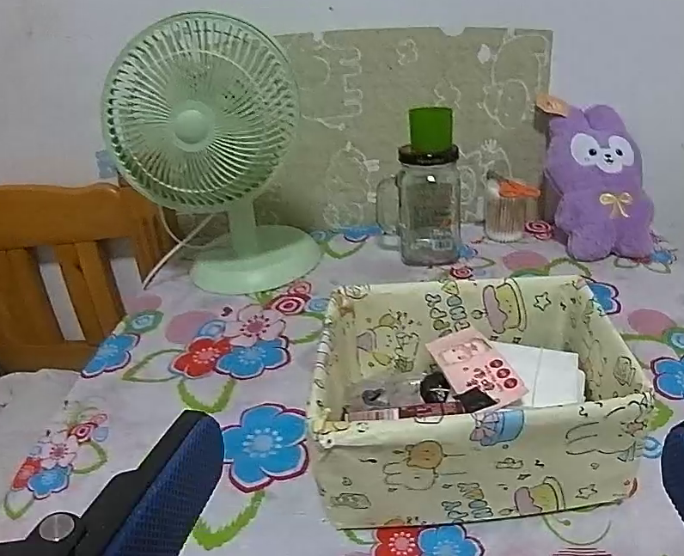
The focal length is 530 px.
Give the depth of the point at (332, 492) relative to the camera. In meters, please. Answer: It's about 0.289 meters away.
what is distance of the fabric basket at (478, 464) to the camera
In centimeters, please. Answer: That's 27.2 centimeters.
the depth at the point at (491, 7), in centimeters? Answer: I'd estimate 62.2 centimeters.
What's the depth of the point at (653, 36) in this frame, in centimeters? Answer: Approximately 60.9 centimeters.
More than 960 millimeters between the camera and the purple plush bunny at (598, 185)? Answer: no
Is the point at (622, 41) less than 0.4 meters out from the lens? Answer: no
